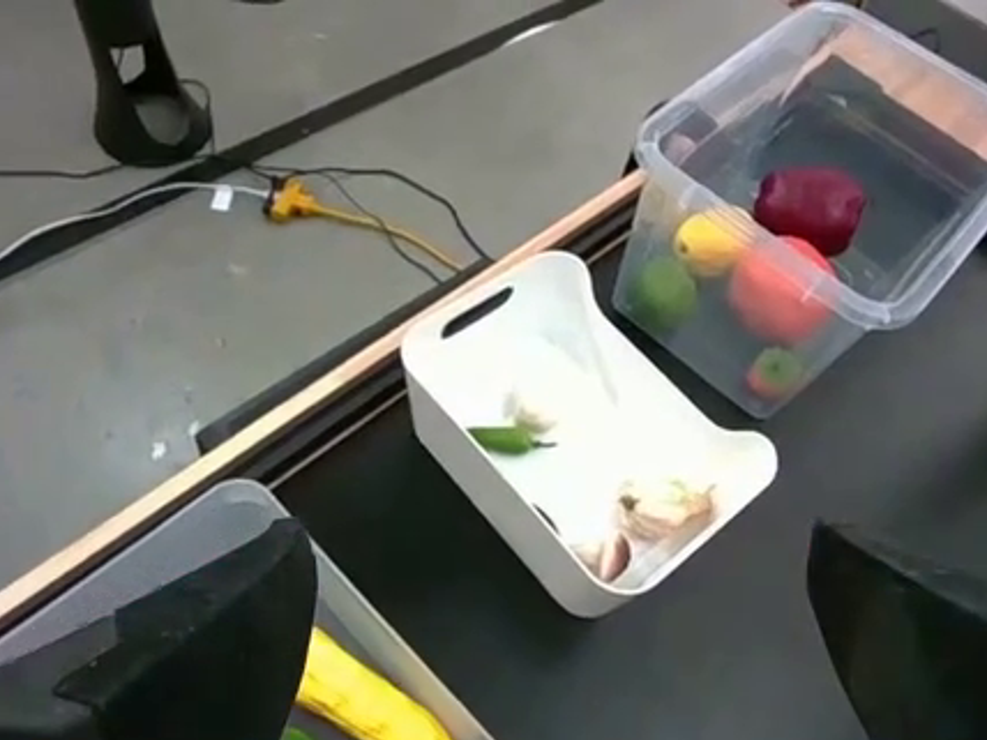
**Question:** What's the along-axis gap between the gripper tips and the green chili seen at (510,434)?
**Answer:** about 35 cm

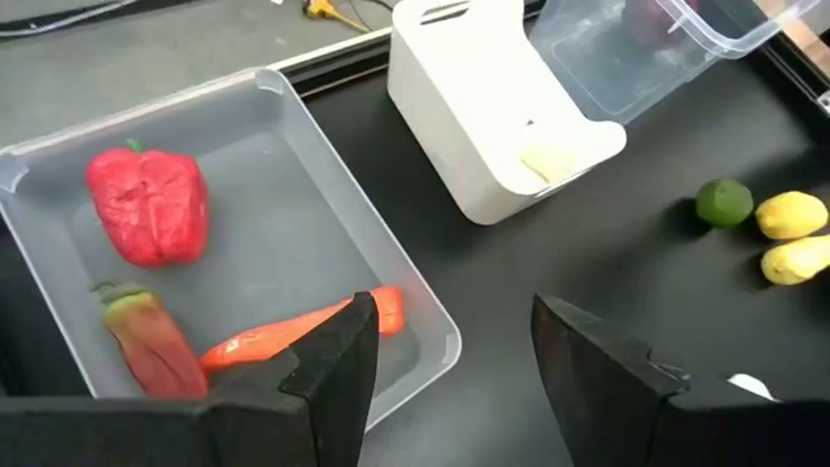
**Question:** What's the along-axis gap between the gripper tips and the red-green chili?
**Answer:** about 12 cm

